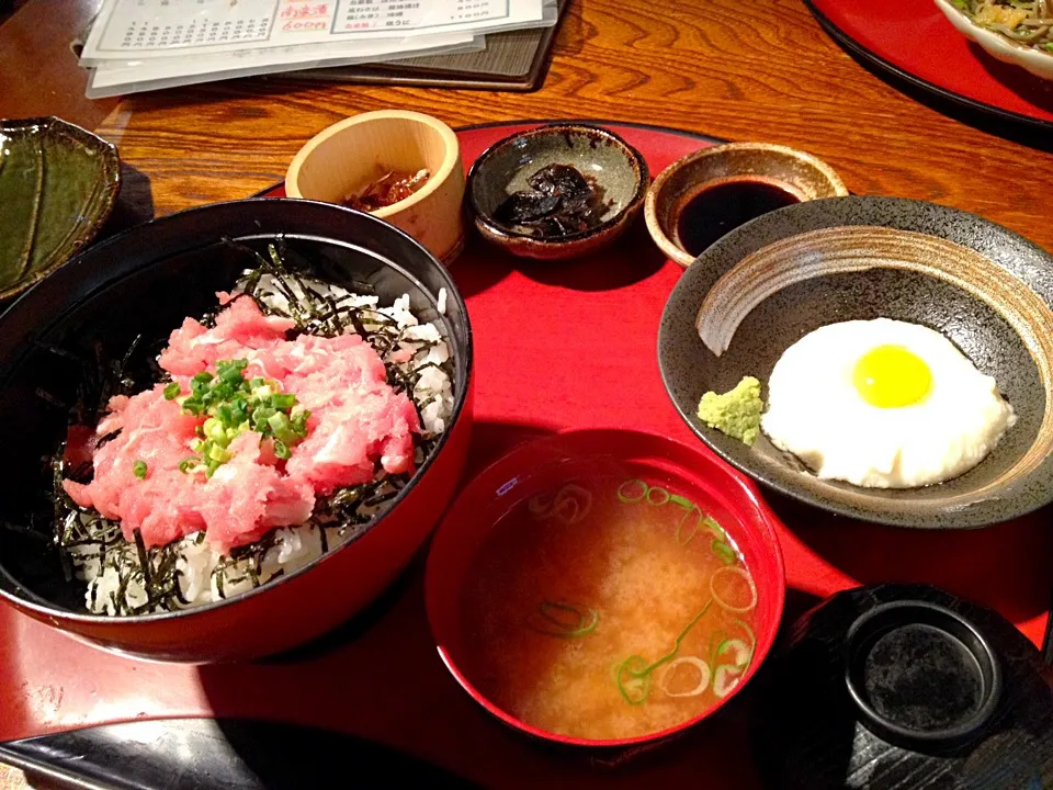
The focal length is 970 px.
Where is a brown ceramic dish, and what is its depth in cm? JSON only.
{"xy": [725, 176], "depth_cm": 42.7}
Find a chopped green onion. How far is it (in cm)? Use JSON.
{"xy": [240, 413], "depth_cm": 30.6}
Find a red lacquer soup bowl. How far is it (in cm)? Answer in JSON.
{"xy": [643, 492], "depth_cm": 32.8}
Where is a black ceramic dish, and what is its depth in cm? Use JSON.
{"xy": [557, 149], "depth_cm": 45.2}
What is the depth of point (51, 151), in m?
0.479
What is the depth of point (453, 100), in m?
0.519
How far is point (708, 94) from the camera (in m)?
0.497
